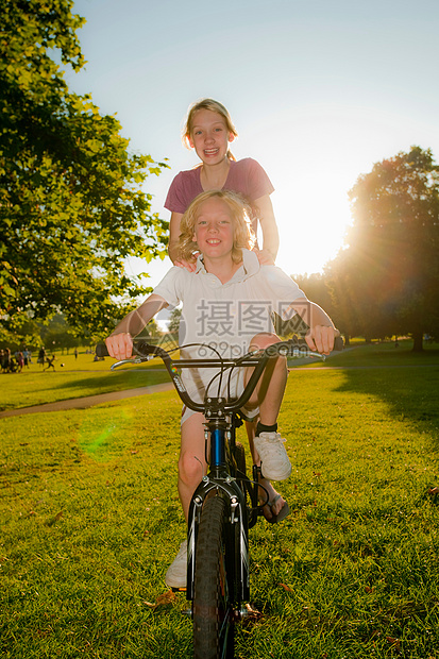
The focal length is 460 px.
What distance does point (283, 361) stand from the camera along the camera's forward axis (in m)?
2.60

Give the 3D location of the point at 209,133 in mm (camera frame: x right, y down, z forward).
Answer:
(-71, -1446, 3367)

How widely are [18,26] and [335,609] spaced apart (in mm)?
11534

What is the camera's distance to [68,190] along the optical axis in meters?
9.68

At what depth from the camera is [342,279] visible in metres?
31.9

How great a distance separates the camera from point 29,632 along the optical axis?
2.63 meters

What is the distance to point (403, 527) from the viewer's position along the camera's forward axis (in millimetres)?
3691

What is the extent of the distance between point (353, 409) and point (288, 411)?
1.46m

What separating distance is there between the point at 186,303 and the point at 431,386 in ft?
41.1

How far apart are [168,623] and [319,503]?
2.16 metres

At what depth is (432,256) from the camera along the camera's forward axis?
92.2 ft

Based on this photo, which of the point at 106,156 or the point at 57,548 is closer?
the point at 57,548

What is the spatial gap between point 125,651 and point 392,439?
18.8 ft

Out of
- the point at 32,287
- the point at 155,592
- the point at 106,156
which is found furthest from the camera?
the point at 32,287

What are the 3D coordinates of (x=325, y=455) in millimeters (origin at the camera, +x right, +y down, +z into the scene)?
(1483, 1757, 6371)

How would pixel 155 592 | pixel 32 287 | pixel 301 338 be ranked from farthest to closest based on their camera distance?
pixel 32 287
pixel 155 592
pixel 301 338

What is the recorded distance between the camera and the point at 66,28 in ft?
34.8

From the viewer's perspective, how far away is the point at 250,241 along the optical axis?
276 cm

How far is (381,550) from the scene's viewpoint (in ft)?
11.0

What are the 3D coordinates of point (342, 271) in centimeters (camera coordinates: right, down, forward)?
(860, -404, 3184)

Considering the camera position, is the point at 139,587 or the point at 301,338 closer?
the point at 301,338

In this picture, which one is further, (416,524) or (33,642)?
(416,524)

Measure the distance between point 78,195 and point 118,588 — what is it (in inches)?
323
